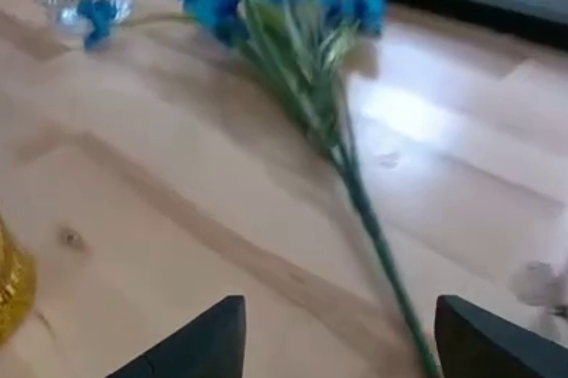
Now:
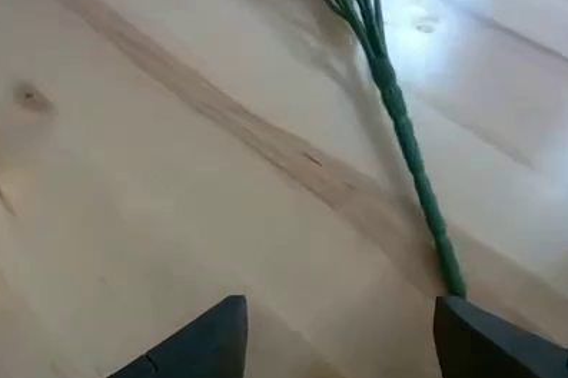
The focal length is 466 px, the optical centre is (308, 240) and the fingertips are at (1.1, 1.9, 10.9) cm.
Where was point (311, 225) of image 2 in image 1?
[301, 334]
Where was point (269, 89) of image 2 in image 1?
[265, 220]
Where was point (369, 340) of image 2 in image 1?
out of view
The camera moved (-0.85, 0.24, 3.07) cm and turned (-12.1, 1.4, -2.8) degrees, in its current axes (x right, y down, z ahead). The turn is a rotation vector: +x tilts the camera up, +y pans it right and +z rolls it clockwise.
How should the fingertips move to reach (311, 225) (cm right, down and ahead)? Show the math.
Match in image 1: (301, 334)
Lens distortion: small
Without the rotation = (301, 334) rotated by (12.1, -1.4, 2.8) degrees = (288, 234)
Shift in x = 288 - 311 = -23 px
Pixels from centre = 288 - 308 = -20 px
Depth = (focal length · move right - pixels from centre · move ahead) / shift = (466 · (-0.85) - (-20) · 3.07) / (-23) = (-396.1 - (-61.4)) / (-23) = -334.7 / (-23) = 14.6 cm
Right of the camera = (x - centre x) · depth / focal length = (311 - 308) · 14.6 / 466 = 0.1 cm
Down from the camera = (y - centre y) · depth / focal length = (225 - 240) · 14.6 / 466 = -0.5 cm
From the fingertips = (right, down, depth) - fingertips = (0.1, -0.5, 14.6) - (1.1, 1.9, 10.9) = (-1.0, -2.4, 3.7) cm
Between the fingers? no
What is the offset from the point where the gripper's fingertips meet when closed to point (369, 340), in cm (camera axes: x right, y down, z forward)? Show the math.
Match in image 1: out of view, so can't triangulate
Depth by eye ≈ 12.4 cm
Right of the camera = (x - centre x) · depth / focal length = (369 - 308) · 12.4 / 466 = 1.6 cm
Down from the camera = (y - centre y) · depth / focal length = (340 - 240) · 12.4 / 466 = 2.7 cm
From the fingertips = (right, down, depth) - fingertips = (1.6, 2.7, 12.4) - (1.1, 1.9, 10.9) = (0.5, 0.8, 1.5) cm
Between the fingers? maybe
